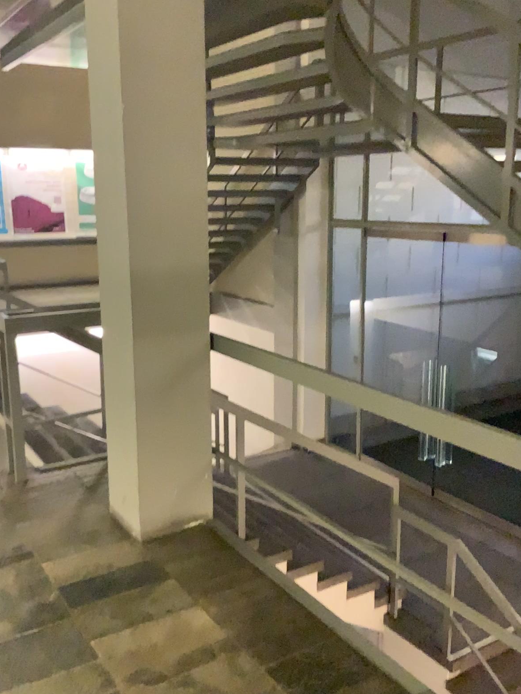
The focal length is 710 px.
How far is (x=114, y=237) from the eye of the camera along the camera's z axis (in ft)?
9.89

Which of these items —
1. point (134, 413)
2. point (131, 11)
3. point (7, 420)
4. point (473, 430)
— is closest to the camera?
point (473, 430)

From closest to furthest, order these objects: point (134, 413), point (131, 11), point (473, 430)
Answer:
point (473, 430) → point (131, 11) → point (134, 413)

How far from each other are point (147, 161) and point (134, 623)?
70.2 inches

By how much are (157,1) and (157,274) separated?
1.07 meters

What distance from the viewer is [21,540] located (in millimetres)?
3114

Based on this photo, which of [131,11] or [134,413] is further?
[134,413]

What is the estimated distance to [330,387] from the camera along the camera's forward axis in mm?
2466

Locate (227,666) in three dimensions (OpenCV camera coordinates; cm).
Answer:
(-11, 103, 230)

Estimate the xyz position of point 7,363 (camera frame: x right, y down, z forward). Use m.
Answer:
(-1.35, 0.09, 3.77)

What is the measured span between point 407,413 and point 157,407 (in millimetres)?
1288

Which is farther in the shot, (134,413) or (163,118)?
(134,413)

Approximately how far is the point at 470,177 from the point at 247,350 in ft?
7.81

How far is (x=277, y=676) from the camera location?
7.43 ft

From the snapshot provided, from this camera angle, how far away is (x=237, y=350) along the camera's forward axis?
3004mm

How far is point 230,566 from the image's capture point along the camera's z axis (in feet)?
9.55

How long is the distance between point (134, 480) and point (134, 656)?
897 mm

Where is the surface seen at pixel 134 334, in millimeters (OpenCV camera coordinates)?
(-542, -55, 3028)

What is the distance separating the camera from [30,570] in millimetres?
2869

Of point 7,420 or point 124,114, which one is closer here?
point 124,114

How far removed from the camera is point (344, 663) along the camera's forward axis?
2.32 metres

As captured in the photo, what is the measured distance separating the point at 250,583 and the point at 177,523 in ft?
1.90

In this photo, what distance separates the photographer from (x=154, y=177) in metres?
2.90
